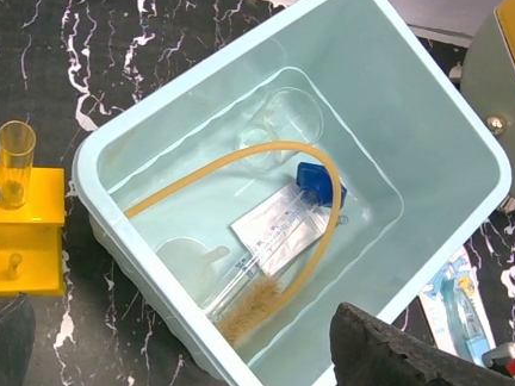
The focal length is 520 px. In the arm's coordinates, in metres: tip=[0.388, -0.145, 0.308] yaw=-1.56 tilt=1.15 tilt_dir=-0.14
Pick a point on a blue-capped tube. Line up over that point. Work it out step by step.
Blue-capped tube: at (286, 215)
Where the gripper would land: (72, 354)
Gap right in the picture ~ 0.191 m
Gap up in the picture ~ 0.132 m
Picture right, in the arm's axes = (cos(yaw), sin(yaw)) = (cos(-1.56), sin(-1.56)) = (0.011, -1.000)
Picture up, in the arm's axes = (-sin(yaw), cos(yaw)) = (1.000, 0.011)
Move = gap right * picture right + gap up * picture up = 0.191 * (0.011, -1.000) + 0.132 * (1.000, 0.011) = (0.134, -0.190) m
Target = tip + move = (0.388, -0.145) + (0.134, -0.190) = (0.522, -0.335) m
Length of the move = sqrt(0.134**2 + (-0.190)**2) = 0.232 m
Lined up before the move (within 0.02 m)? 0.232 >= 0.02, so no
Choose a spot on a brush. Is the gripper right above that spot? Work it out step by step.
Brush: at (250, 306)
Where the gripper would land: (72, 354)
Gap right in the picture ~ 0.147 m
Gap up in the picture ~ 0.041 m
Picture right, in the arm's axes = (cos(yaw), sin(yaw)) = (cos(-1.56), sin(-1.56)) = (0.011, -1.000)
Picture up, in the arm's axes = (-sin(yaw), cos(yaw)) = (1.000, 0.011)
Move = gap right * picture right + gap up * picture up = 0.147 * (0.011, -1.000) + 0.041 * (1.000, 0.011) = (0.043, -0.147) m
Target = tip + move = (0.388, -0.145) + (0.043, -0.147) = (0.431, -0.292) m
Length of the move = sqrt(0.043**2 + (-0.147)**2) = 0.153 m
Lined up (within 0.02 m)? 0.153 >= 0.02, so no
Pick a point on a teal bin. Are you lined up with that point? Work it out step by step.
Teal bin: at (215, 68)
Where the gripper would land: (72, 354)
Gap right in the picture ~ 0.067 m
Gap up in the picture ~ 0.179 m
Picture right, in the arm's axes = (cos(yaw), sin(yaw)) = (cos(-1.56), sin(-1.56)) = (0.011, -1.000)
Picture up, in the arm's axes = (-sin(yaw), cos(yaw)) = (1.000, 0.011)
Move = gap right * picture right + gap up * picture up = 0.067 * (0.011, -1.000) + 0.179 * (1.000, 0.011) = (0.180, -0.065) m
Target = tip + move = (0.388, -0.145) + (0.180, -0.065) = (0.568, -0.210) m
Length of the move = sqrt(0.180**2 + (-0.065)**2) = 0.191 m
Lined up (within 0.02 m)? 0.191 >= 0.02, so no
